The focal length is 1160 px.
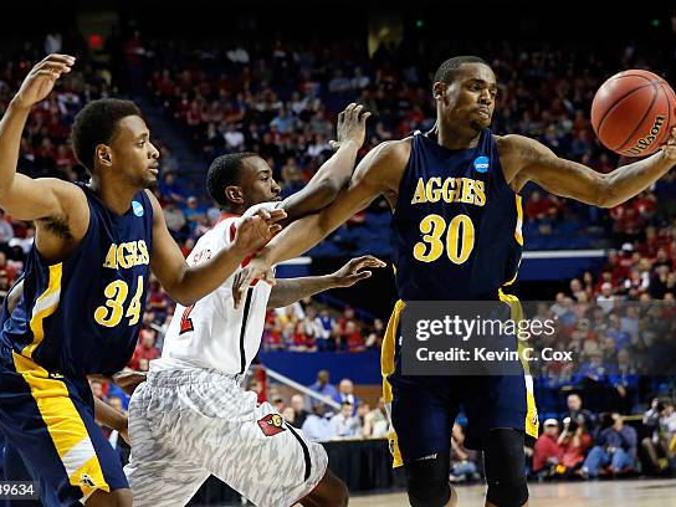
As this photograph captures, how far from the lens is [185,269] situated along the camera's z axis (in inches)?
178

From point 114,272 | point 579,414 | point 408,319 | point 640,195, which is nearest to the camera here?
point 114,272

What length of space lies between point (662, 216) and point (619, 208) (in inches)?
29.8

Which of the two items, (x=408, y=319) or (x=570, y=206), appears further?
(x=570, y=206)

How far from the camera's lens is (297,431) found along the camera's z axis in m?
4.71

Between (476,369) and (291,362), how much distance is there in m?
10.1

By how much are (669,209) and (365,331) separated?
5353 mm

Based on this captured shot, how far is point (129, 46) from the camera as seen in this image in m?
22.5

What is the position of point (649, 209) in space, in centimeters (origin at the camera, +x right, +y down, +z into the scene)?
(485, -69, 1811)

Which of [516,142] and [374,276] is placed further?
[374,276]

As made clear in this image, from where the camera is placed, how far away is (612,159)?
759 inches

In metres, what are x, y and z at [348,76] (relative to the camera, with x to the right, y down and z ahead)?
(0.20, -3.43, 22.50)

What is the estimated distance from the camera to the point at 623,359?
13.4 m

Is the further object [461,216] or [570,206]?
[570,206]

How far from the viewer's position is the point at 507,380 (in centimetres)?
483

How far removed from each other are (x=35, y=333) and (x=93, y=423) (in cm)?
39

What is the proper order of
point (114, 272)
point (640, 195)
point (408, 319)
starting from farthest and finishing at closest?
point (640, 195), point (408, 319), point (114, 272)

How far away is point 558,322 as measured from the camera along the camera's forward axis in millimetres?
13910

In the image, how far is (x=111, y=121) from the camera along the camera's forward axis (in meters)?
4.42

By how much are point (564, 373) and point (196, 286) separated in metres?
9.71

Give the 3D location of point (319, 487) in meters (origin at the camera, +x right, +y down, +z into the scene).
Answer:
(-0.07, 0.95, 4.72)

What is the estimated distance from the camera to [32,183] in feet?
13.0

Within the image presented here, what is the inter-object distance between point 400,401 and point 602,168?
14841mm
